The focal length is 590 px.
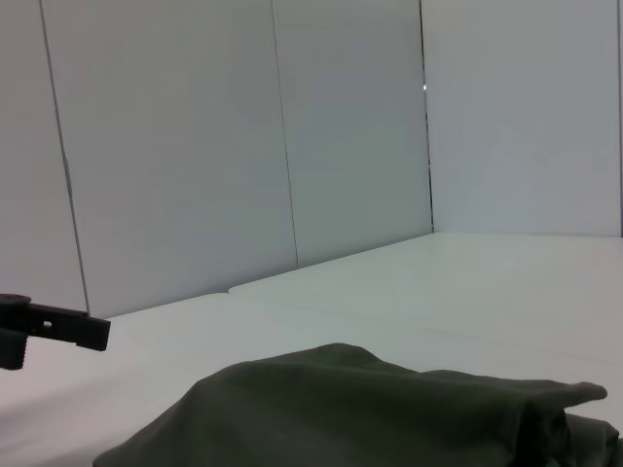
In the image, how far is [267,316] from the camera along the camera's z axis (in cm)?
76.6

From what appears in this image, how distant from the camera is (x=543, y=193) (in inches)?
44.70

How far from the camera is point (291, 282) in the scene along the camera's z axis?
0.961m

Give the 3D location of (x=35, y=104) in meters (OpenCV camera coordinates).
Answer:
(-0.361, -0.168, 0.764)

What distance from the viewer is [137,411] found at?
496 mm

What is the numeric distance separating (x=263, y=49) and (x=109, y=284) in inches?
18.41

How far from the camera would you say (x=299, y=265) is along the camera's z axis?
1093 mm

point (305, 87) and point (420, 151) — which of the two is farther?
point (420, 151)

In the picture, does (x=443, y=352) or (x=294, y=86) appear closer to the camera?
(x=443, y=352)

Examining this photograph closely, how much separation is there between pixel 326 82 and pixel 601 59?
0.478m

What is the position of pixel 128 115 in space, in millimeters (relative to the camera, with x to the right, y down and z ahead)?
(-271, -173, 852)

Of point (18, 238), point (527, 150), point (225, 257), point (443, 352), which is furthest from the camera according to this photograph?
point (527, 150)

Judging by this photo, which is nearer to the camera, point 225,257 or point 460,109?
point 225,257

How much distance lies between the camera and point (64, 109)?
792 mm

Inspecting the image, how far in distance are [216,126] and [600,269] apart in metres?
0.616

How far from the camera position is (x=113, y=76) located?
0.835 meters

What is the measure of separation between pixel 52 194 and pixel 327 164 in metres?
0.508

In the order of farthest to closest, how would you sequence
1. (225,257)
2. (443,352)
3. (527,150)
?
1. (527,150)
2. (225,257)
3. (443,352)

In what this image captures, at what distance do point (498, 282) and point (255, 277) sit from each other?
0.412m

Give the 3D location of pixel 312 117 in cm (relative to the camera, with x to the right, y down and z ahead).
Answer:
(-0.7, -21.9, 109.3)

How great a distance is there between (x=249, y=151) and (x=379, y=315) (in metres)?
0.418

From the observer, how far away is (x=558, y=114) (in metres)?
1.091

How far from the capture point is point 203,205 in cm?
94.6
